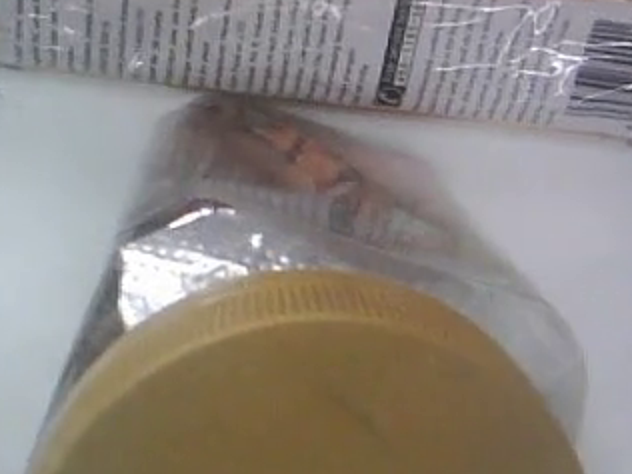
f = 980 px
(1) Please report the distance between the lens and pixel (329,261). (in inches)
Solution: 6.7
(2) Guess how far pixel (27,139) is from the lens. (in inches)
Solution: 11.7
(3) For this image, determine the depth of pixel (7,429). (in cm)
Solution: 32.3
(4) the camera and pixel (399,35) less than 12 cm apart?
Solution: nope
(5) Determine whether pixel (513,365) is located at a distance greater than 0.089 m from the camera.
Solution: yep
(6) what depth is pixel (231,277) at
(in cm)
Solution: 16.9
